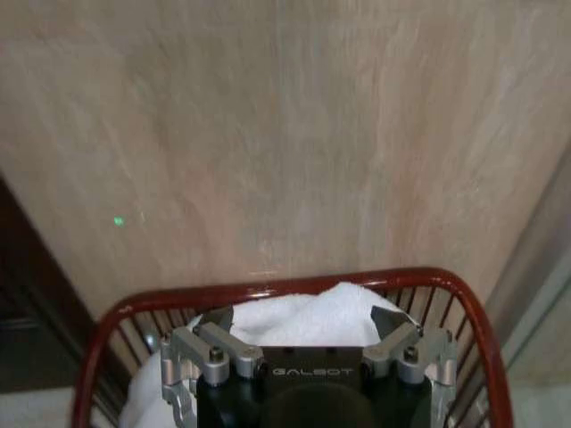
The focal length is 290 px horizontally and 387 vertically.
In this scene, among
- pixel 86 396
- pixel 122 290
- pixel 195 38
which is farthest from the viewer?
pixel 122 290

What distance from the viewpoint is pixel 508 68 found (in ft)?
0.80

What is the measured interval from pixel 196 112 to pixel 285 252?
14.8 centimetres

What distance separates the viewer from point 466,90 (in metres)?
0.25

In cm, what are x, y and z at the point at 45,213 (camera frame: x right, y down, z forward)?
(-23.8, -0.4, 28.1)

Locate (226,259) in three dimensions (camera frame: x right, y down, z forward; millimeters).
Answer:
(-71, 34, 327)

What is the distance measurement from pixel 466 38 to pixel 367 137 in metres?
0.09

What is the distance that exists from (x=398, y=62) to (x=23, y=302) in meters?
0.41

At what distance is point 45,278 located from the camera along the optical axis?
0.31 meters

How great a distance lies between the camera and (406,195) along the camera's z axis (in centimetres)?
30.2

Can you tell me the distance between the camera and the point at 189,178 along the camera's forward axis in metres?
0.27

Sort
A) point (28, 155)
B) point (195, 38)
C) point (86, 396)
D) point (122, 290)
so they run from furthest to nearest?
point (122, 290) → point (86, 396) → point (28, 155) → point (195, 38)

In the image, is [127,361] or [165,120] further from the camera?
[127,361]

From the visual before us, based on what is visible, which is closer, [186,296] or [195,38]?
[195,38]

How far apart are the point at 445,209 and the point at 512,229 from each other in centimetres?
8.0

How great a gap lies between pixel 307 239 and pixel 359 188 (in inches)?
2.80

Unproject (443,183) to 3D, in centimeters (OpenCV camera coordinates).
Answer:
(15.8, -2.8, 29.7)

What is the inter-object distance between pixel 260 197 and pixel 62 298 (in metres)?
0.24

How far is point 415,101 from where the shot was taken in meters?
0.25

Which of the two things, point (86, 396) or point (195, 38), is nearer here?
point (195, 38)

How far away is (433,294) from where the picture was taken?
0.37 metres

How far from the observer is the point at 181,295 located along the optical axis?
0.34 m

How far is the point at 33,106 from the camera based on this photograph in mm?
231
